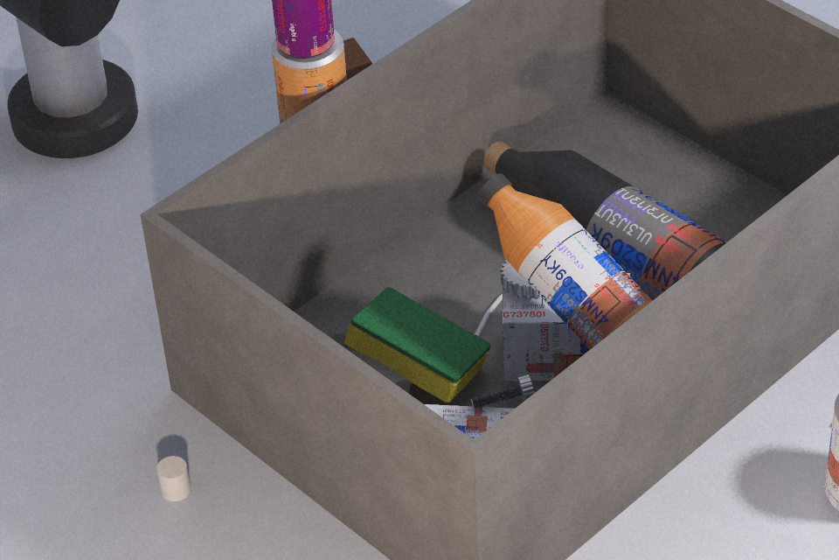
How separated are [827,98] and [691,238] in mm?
196

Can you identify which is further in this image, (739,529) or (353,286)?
(353,286)

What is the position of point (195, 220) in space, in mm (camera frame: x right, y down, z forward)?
(-196, -52, 1968)

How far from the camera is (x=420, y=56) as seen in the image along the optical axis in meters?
2.091

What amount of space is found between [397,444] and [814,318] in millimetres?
460

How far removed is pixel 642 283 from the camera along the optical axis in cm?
207.0

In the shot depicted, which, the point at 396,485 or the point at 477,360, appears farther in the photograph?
the point at 477,360

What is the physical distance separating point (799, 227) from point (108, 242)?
69.9cm

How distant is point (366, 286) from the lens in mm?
2162

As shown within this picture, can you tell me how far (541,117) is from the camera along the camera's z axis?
2.291 m

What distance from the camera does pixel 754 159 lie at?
2238 millimetres

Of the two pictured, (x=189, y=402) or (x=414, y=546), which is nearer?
(x=414, y=546)

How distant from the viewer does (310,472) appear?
6.397 feet

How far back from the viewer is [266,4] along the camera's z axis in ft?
8.189

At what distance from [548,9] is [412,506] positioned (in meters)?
0.595

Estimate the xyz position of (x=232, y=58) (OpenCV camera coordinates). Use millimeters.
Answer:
(-203, -239, 2430)

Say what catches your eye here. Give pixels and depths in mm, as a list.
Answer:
- sponge (418, 344): 2027 mm
- cylinder (173, 479): 1961 mm

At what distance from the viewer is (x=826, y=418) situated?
2.019 meters
